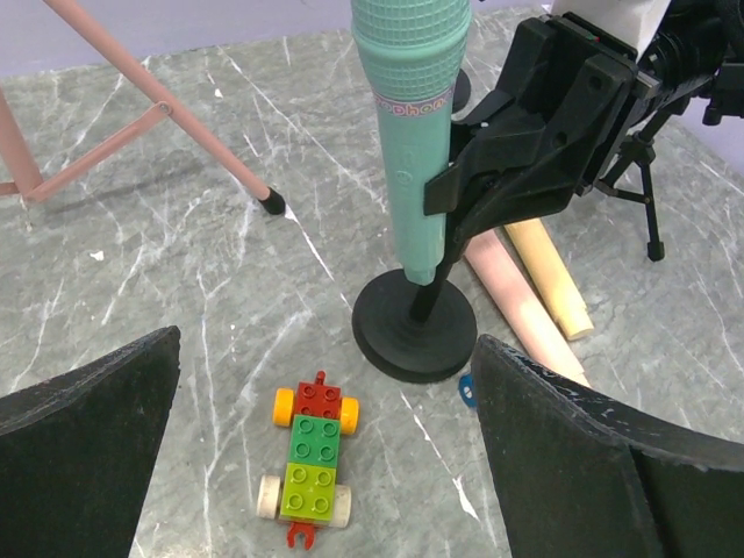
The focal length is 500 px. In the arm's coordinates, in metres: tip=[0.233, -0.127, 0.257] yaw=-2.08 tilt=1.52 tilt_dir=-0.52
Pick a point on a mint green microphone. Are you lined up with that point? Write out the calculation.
Mint green microphone: pixel (409, 31)
Where the gripper would land, going straight down: (278, 499)
Gap right in the picture ~ 0.022 m
Gap up in the picture ~ 0.108 m
Picture right, in the arm's axes = (cos(yaw), sin(yaw)) = (cos(-2.08), sin(-2.08)) = (-0.487, -0.873)
Picture up, in the arm's axes = (-sin(yaw), cos(yaw)) = (0.873, -0.487)
Move = gap right * picture right + gap up * picture up = 0.022 * (-0.487, -0.873) + 0.108 * (0.873, -0.487) = (0.084, -0.072) m
Target = tip + move = (0.233, -0.127) + (0.084, -0.072) = (0.317, -0.199) m
Distance to move = sqrt(0.084**2 + (-0.072)**2) = 0.111 m
Lined up (within 0.02 m)? 0.111 >= 0.02, so no
